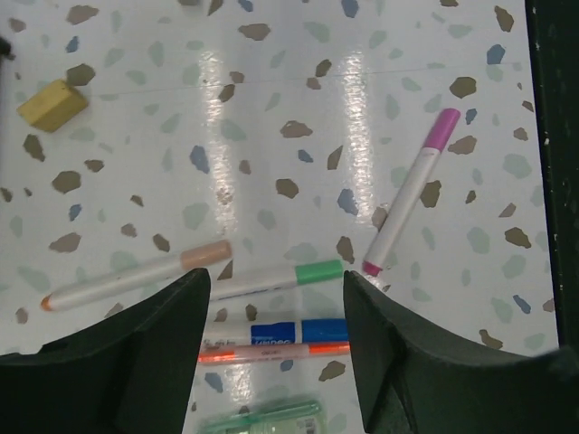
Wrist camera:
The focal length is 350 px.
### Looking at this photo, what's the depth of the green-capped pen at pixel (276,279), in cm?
23.1 centimeters

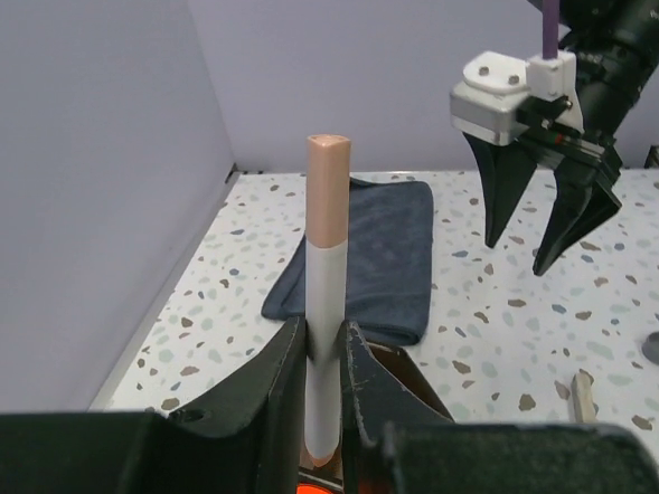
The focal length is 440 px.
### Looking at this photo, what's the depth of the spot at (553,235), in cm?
31.1 centimeters

